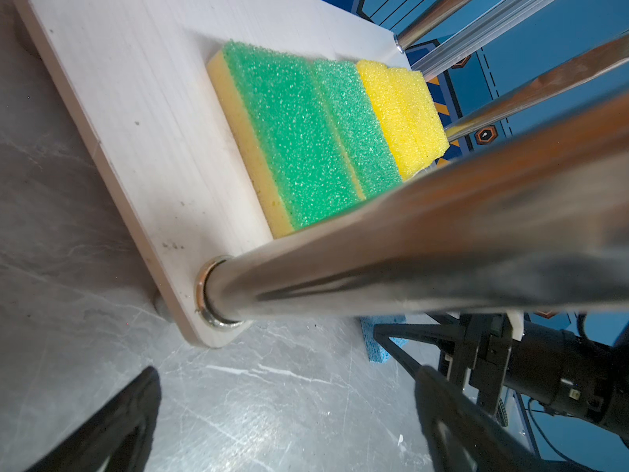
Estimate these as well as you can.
range delta point (164, 415) minus point (137, 210): 4.6 centimeters
estimated depth of point (295, 314): 8.6 centimeters
depth of point (198, 371): 16.2 centimeters
point (345, 349) range from camera: 27.2 centimeters
closest to lens, point (538, 345) or point (53, 258): Point (53, 258)
